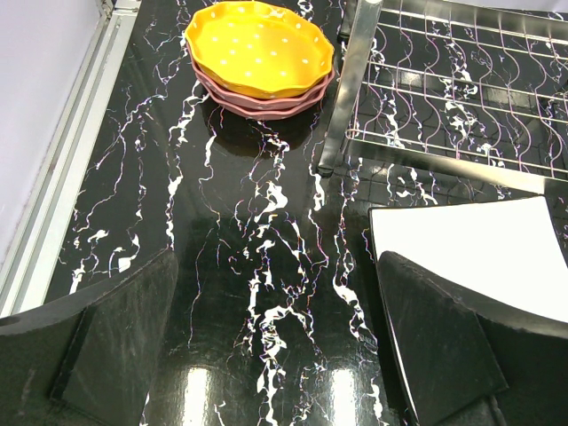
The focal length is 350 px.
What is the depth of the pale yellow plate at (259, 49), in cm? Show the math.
Physical span ≈ 19.3 cm
Edge pixels: (185, 30), (330, 69)
Span in the image = sqrt((330 - 185)^2 + (69 - 30)^2) = 150 px
Depth = focal length * physical span / span in the image = 350 * 19.3 / 150 = 45.0 cm
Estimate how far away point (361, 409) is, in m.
0.33
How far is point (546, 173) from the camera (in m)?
0.47
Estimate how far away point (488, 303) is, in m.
0.09
